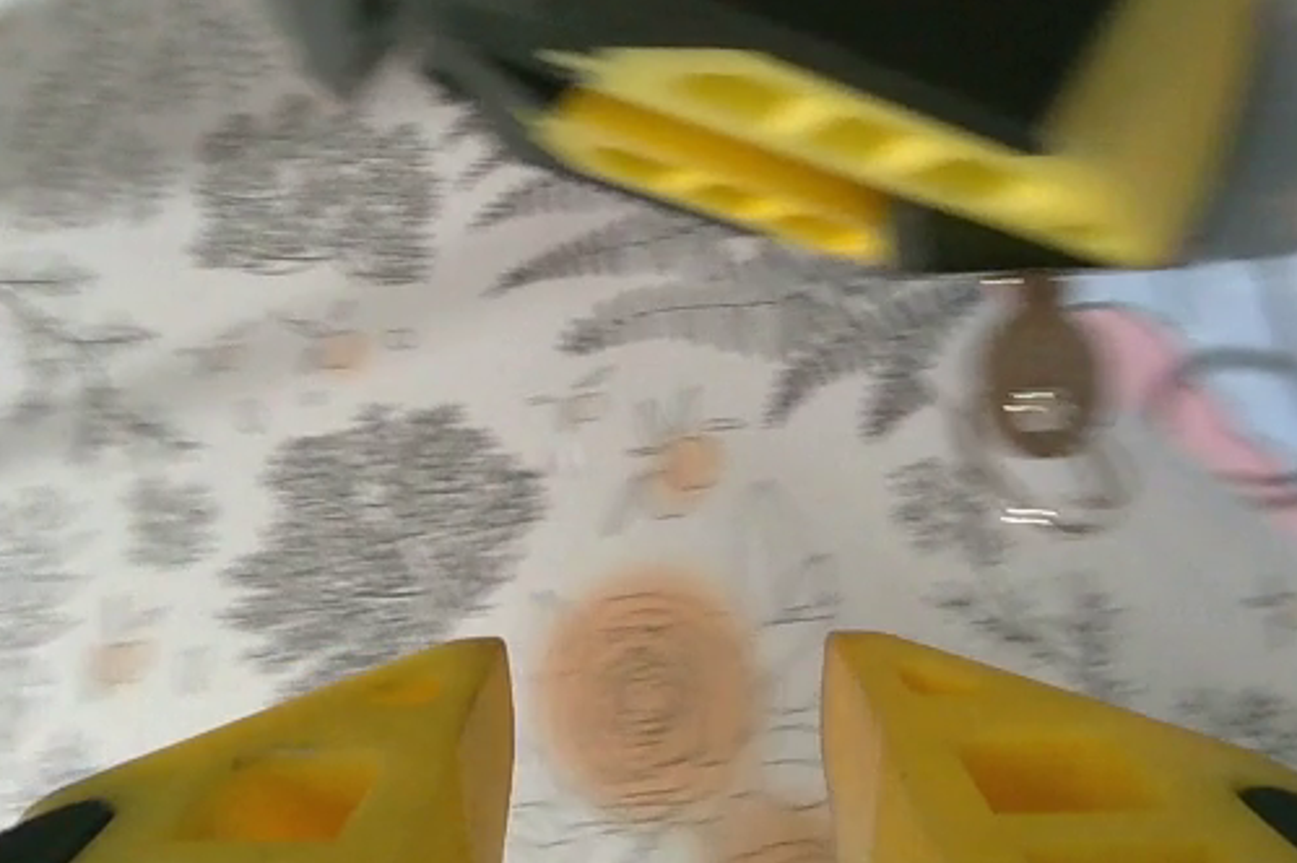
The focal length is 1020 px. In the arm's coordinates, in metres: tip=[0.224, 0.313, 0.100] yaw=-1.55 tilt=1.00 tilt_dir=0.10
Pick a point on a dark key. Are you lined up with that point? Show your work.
Dark key: pixel (1030, 378)
Where the gripper would land if lowered vertically: (727, 794)
Error right in the picture ≈ 0.061 m
Error up in the picture ≈ 0.070 m
Picture right, in the arm's axes = (cos(yaw), sin(yaw)) = (cos(-1.55), sin(-1.55)) = (0.021, -1.000)
Picture up, in the arm's axes = (-sin(yaw), cos(yaw)) = (1.000, 0.021)
Move = error right · picture right + error up · picture up = 0.061 · (0.021, -1.000) + 0.070 · (1.000, 0.021) = (0.071, -0.060) m
Goal = tip + move = (0.224, 0.313) + (0.071, -0.060) = (0.295, 0.253) m
Distance to move = √(0.071² + (-0.060)²) = 0.093 m
Lined up (within 0.02 m)? 0.093 ≥ 0.02, so no
